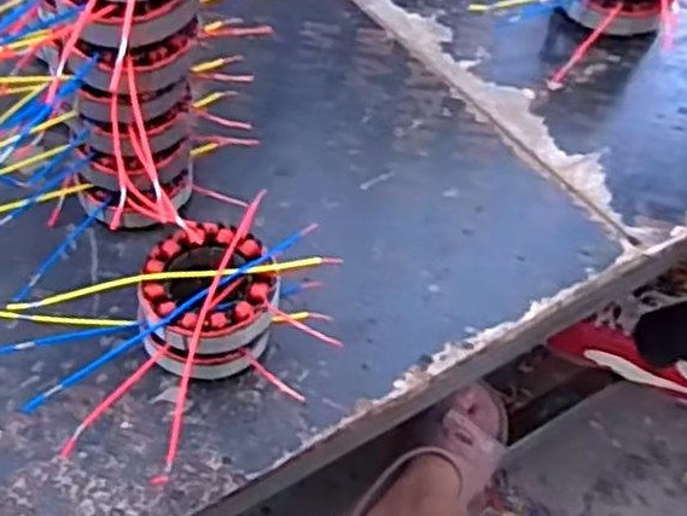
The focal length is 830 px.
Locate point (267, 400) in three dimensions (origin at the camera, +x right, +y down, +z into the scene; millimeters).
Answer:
(-50, 93, 543)

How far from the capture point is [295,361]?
0.563 m

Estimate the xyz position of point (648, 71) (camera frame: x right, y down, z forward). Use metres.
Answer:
(0.239, -0.148, 0.777)

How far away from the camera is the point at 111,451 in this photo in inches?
19.94

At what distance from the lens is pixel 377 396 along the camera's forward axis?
555 millimetres

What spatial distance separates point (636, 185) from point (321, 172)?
0.229m

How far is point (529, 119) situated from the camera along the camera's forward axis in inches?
28.41

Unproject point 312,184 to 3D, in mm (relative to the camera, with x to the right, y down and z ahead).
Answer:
(-27, -56, 662)

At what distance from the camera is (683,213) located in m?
0.679

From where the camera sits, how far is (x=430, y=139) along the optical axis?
27.55 inches

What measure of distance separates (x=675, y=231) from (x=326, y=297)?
0.253 m

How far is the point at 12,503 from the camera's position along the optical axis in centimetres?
47.3

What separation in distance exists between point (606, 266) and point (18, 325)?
412 mm

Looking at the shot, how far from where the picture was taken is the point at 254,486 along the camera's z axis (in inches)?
20.56

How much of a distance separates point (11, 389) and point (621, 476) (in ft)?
2.844

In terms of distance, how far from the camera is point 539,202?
66.7 cm
